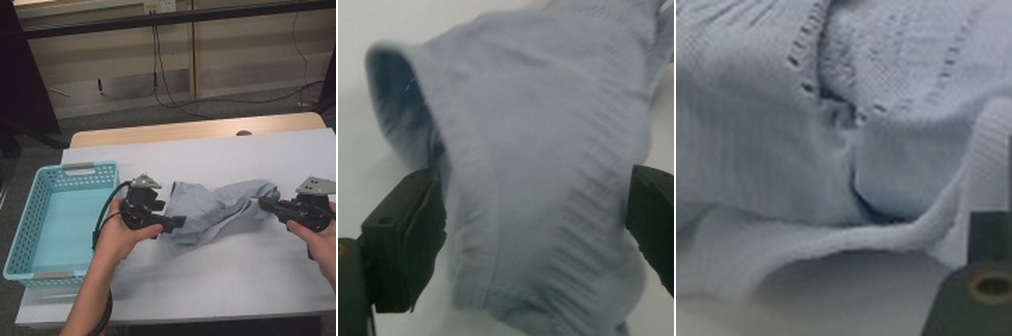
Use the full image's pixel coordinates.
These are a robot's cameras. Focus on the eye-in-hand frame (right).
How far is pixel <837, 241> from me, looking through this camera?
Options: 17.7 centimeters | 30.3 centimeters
17.7 centimeters
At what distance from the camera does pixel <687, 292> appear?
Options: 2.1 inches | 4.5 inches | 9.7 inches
9.7 inches
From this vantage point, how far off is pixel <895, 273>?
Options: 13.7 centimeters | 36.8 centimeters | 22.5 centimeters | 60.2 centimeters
22.5 centimeters
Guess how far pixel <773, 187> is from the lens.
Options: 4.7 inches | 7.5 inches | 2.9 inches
7.5 inches
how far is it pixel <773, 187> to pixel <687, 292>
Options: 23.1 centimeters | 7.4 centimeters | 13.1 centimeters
7.4 centimeters
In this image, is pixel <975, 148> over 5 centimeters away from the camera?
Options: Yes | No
Yes
